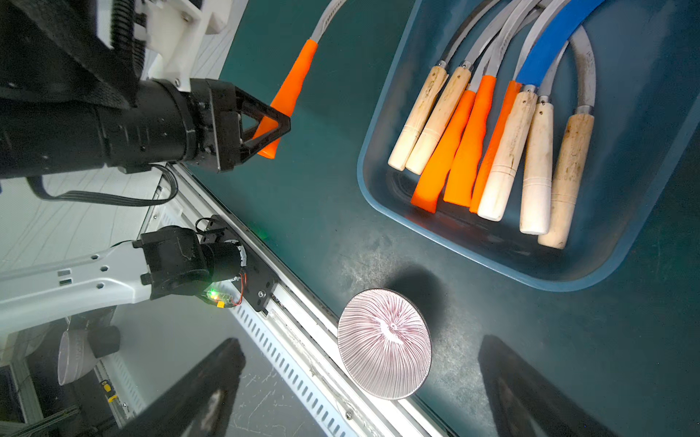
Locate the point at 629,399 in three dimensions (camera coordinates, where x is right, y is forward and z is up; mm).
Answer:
(263, 233, -164)

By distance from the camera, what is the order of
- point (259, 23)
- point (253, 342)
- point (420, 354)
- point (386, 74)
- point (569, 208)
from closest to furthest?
point (569, 208) → point (420, 354) → point (386, 74) → point (253, 342) → point (259, 23)

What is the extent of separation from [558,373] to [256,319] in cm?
42.4

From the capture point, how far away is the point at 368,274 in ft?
1.16

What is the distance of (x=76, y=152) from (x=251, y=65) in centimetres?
43.0

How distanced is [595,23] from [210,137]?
0.40 meters

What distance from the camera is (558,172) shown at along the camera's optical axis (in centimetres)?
25.3

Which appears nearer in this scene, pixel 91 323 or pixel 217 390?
pixel 217 390

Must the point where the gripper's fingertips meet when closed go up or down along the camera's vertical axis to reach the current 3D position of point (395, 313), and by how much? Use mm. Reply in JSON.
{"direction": "down", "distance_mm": 67}

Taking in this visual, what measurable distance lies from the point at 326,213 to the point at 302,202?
0.167ft

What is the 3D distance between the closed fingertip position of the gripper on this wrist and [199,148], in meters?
0.17

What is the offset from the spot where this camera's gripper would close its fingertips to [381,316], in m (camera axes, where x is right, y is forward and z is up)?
(0.037, 0.226, -0.073)

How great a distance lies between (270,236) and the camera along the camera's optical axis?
17.08 inches

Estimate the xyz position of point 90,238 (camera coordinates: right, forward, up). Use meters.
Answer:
(-0.578, 0.538, -0.048)

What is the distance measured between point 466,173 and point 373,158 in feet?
0.36

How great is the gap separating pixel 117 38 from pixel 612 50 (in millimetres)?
417

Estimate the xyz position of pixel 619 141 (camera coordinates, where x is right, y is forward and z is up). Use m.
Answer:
(0.265, 0.244, 0.068)

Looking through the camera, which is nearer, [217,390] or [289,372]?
[217,390]

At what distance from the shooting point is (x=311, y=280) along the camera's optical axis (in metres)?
0.39

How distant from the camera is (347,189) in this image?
1.234 ft

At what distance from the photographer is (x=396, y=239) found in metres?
0.34

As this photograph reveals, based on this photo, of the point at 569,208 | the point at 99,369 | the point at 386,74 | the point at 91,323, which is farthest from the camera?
the point at 99,369

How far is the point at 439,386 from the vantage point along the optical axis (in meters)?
0.30

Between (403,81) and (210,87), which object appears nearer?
(210,87)

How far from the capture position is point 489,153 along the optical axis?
28.1 centimetres

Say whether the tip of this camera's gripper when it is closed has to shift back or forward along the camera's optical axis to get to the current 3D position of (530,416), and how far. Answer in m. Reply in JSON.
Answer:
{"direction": "back", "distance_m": 0.023}

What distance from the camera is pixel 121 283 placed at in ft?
0.91
